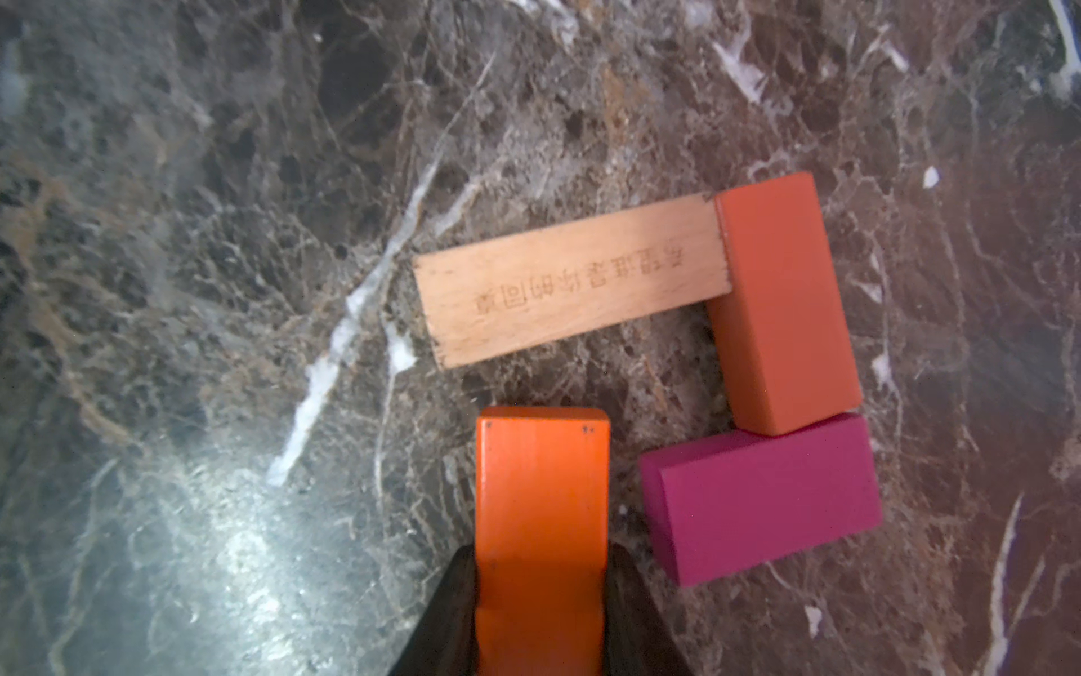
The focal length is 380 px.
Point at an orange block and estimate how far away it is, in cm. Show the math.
Position in the image: (542, 449)
Opposite edges: (476, 540), (607, 543)
Size in the image = √((607 - 476)² + (543 - 540)²) = 131 px
Real size ≈ 2.9 cm
Distance from the camera = focal length × real size / size in the image = 380 × 2.9 / 131 = 8.4 cm
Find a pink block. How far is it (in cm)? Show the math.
Position in the image: (749, 498)
Opposite edges: (649, 523), (874, 470)
Size in the image = √((874 - 649)² + (523 - 470)²) = 231 px
Real size ≈ 6.2 cm
Distance from the camera = focal length × real size / size in the image = 380 × 6.2 / 231 = 10.2 cm
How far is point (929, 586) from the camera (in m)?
0.122
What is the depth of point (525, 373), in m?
0.101
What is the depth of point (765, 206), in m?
0.096
